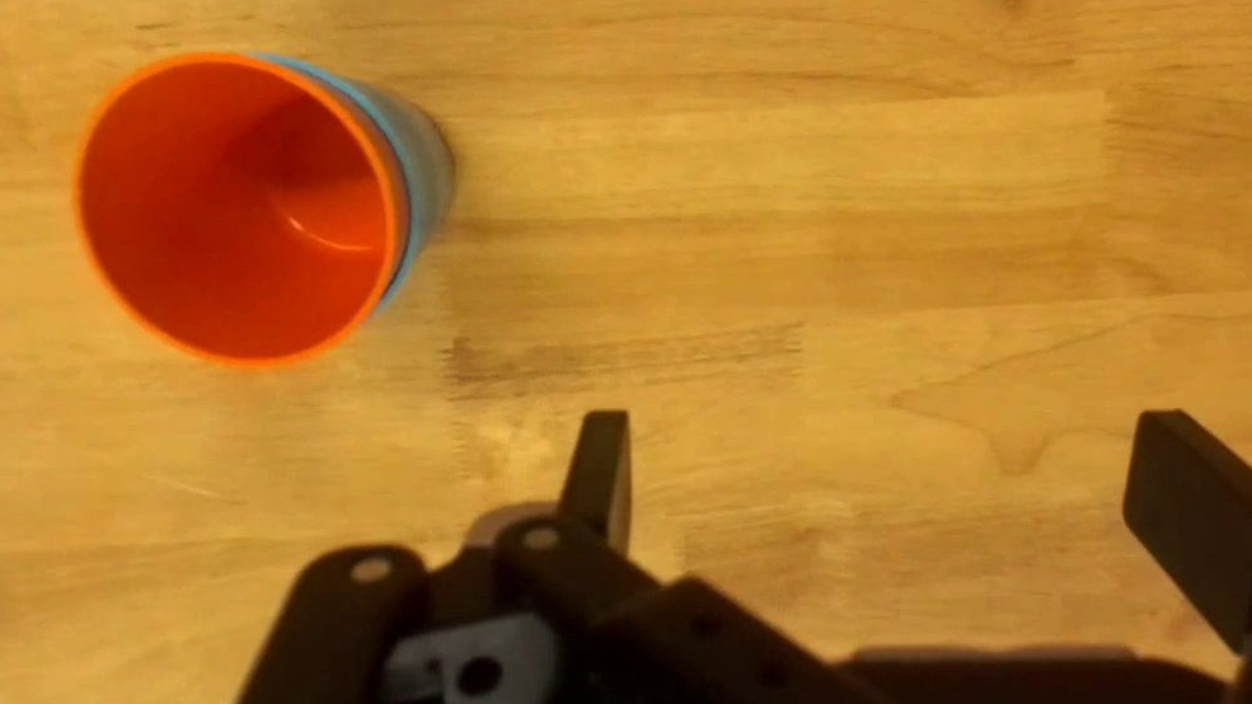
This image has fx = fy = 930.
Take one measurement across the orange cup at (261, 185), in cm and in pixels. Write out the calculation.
True size ≈ 7.9 cm
Opposite edges: (205, 356), (302, 64)
Size in pixels = √((302 − 205)² + (356 − 64)²) = 308 px
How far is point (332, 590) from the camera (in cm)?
10.1
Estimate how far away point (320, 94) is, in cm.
22.1
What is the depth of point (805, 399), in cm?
35.4
